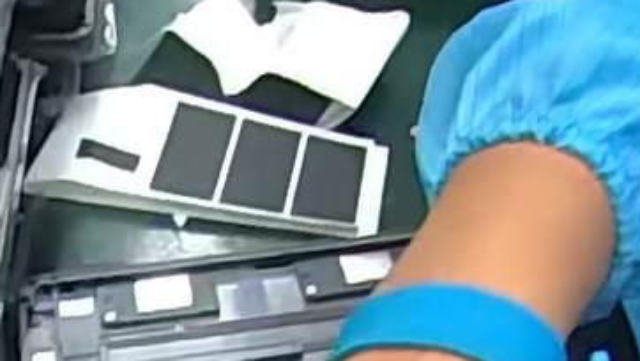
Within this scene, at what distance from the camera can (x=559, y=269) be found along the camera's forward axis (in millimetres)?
282

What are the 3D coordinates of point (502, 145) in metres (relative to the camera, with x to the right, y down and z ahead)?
(0.047, -0.009, 0.309)

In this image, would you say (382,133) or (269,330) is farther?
(382,133)

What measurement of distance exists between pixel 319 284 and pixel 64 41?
0.470ft

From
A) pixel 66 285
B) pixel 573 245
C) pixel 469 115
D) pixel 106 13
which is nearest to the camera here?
pixel 573 245

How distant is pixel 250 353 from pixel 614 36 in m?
0.139

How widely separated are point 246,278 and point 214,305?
15 millimetres

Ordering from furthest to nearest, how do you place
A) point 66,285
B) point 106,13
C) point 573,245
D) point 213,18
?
point 213,18 > point 106,13 > point 66,285 > point 573,245

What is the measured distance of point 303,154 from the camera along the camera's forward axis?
18.20 inches

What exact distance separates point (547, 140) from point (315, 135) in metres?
0.170

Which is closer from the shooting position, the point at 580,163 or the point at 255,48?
the point at 580,163

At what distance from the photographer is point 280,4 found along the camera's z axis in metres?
0.513

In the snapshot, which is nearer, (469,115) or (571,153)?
(571,153)

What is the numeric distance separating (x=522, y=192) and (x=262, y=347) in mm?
108

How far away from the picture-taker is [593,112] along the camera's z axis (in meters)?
0.306

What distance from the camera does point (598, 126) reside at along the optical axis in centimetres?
30.4

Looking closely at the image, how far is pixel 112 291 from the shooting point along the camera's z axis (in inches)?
14.49

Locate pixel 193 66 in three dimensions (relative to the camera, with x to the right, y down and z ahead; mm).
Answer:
(-52, -47, 476)

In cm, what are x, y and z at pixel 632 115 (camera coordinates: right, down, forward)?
(7.9, -1.6, 30.3)

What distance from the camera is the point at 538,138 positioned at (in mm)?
305

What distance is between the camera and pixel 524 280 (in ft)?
0.912

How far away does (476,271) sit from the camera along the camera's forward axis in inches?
10.93
